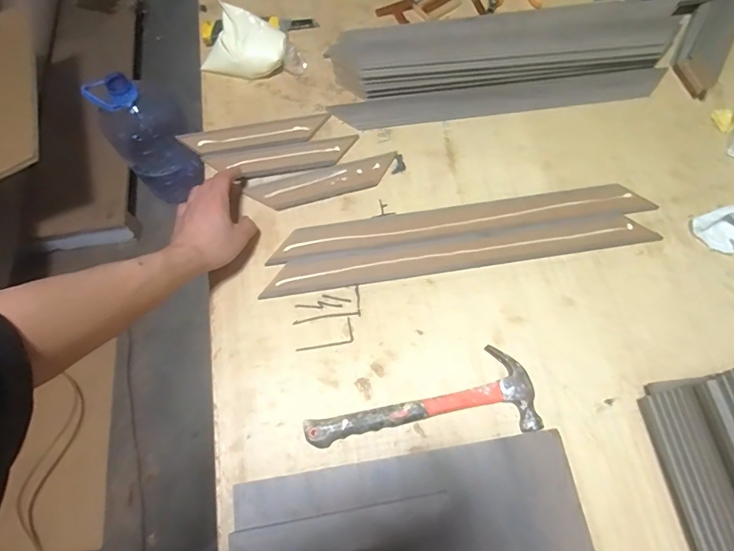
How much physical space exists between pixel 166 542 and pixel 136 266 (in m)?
1.104

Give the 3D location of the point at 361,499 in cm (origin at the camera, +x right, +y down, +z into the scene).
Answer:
(-0.6, 24.3, 48.5)

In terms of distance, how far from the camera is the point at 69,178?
1.410 meters

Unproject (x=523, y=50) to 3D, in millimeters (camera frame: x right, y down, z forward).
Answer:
(238, -341, 676)

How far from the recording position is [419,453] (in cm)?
50.8

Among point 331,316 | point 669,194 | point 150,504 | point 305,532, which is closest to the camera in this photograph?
point 305,532

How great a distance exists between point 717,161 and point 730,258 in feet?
0.538

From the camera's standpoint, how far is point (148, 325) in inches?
52.57

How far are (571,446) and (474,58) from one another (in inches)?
21.56

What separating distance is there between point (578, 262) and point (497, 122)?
244 millimetres

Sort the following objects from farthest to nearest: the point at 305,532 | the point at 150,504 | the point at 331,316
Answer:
the point at 150,504 → the point at 331,316 → the point at 305,532

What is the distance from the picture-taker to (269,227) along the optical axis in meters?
0.614

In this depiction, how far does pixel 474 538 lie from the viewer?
18.03 inches

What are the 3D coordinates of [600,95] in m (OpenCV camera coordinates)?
(0.357, -0.275, 0.682)

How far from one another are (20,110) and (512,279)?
1.657 meters

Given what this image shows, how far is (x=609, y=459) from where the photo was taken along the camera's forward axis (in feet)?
1.651

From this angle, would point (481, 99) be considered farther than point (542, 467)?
Yes

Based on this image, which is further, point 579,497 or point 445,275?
point 445,275

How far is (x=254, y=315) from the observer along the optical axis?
1.868ft

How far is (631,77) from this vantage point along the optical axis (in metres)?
0.695

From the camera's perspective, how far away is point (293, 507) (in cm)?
48.5

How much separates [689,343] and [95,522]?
1.433m

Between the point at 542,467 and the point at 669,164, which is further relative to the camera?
the point at 669,164
